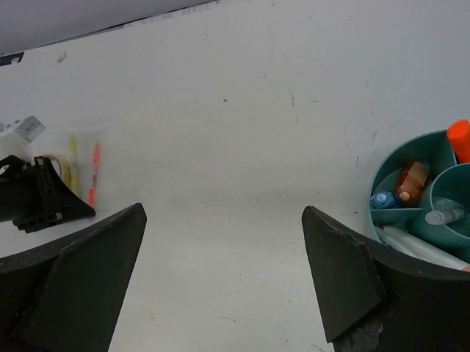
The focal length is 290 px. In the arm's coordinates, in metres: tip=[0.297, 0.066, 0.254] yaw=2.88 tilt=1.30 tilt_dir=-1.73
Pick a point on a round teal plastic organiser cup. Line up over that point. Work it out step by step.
Round teal plastic organiser cup: at (431, 149)
Going straight down, the gripper lands at: (294, 263)
Gap right in the picture ≈ 0.155 m
Gap up in the picture ≈ 0.098 m
Picture right, in the arm's axes = (cos(yaw), sin(yaw)) = (cos(2.88), sin(2.88)) = (-0.966, 0.259)
Picture up, in the arm's axes = (-sin(yaw), cos(yaw)) = (-0.259, -0.966)
Move = gap right × picture right + gap up × picture up = 0.155 × (-0.966, 0.259) + 0.098 × (-0.259, -0.966) = (-0.175, -0.055) m
New position = tip + move = (0.297, 0.066) + (-0.175, -0.055) = (0.122, 0.011) m
Length of the move = √((-0.175)² + (-0.055)²) = 0.183 m
Lined up before the move (within 0.02 m)? 0.183 ≥ 0.02, so no
